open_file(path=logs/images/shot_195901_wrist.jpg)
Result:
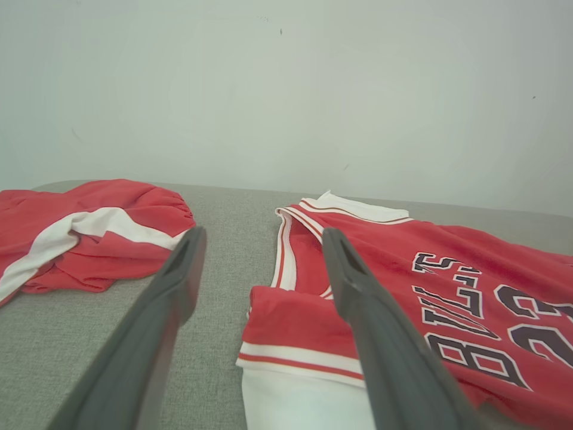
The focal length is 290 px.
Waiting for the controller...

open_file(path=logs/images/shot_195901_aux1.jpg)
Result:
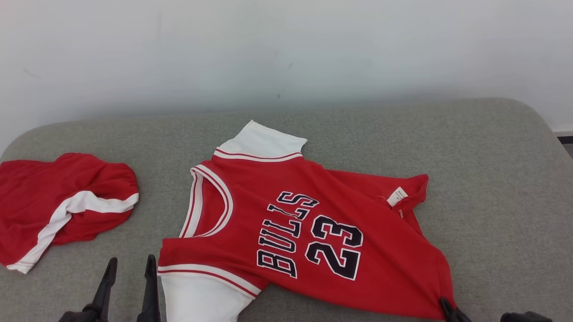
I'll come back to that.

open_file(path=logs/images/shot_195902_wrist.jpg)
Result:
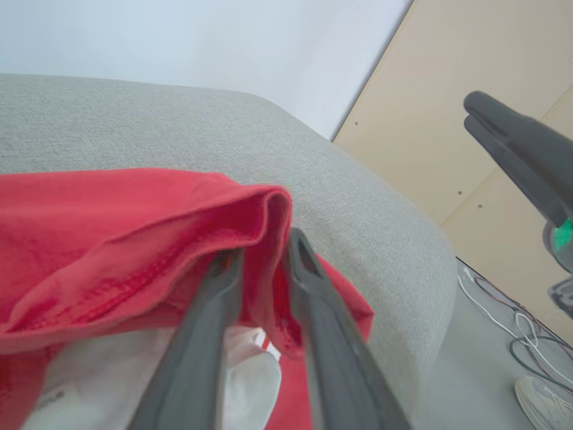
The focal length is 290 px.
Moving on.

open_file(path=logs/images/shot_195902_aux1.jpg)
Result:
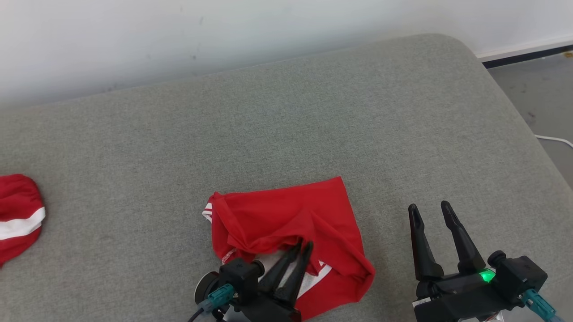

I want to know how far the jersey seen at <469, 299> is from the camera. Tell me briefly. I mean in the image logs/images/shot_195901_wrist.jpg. Its depth is about 28.0 cm.
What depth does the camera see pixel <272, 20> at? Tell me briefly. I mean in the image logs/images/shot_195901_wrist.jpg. Around 52.9 cm.
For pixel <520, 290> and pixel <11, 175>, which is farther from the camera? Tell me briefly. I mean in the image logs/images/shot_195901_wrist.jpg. I'd go with pixel <11, 175>.
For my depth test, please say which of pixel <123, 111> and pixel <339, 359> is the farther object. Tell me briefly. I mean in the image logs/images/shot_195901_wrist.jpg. Pixel <123, 111> lies farther out.
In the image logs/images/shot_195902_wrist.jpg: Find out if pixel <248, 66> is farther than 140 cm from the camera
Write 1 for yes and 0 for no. 0
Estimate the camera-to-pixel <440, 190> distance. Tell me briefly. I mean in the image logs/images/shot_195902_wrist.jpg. Roughly 119.0 cm.
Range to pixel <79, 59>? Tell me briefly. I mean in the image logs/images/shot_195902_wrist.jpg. Its depth is about 44.9 cm.
